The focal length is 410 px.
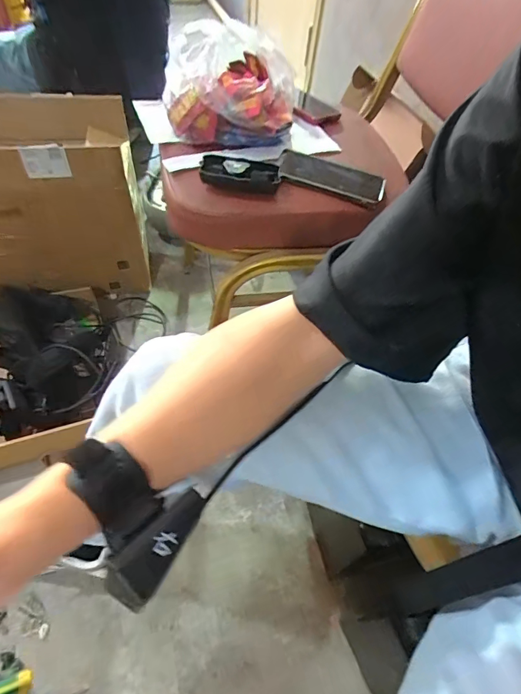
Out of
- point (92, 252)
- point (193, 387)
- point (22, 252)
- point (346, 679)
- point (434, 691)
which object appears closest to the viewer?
point (193, 387)

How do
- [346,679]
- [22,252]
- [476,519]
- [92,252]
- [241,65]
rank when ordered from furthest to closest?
[92,252]
[22,252]
[346,679]
[241,65]
[476,519]

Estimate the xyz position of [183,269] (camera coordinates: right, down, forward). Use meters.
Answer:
(-0.220, -0.220, 1.162)

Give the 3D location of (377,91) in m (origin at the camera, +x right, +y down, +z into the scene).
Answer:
(0.193, -0.423, 0.678)

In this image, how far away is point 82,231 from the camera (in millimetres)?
863

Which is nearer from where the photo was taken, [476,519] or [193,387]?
[193,387]

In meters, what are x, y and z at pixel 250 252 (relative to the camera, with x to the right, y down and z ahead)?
(-0.014, -0.139, 0.602)

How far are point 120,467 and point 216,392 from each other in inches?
3.01

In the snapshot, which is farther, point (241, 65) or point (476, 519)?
point (241, 65)

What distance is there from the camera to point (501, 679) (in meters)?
0.299

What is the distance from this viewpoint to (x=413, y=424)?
390mm

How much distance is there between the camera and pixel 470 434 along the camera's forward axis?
1.291 ft

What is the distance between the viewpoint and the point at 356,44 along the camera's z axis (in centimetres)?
77.7

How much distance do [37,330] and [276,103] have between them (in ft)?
2.362

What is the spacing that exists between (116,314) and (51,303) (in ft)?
0.536

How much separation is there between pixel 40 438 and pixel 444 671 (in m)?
0.676

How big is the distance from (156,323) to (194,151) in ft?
1.632

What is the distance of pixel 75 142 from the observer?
875 mm

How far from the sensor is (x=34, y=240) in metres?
0.837

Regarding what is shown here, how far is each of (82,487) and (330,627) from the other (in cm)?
64.6

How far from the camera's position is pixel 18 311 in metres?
0.891

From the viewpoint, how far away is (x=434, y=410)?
39.4 cm
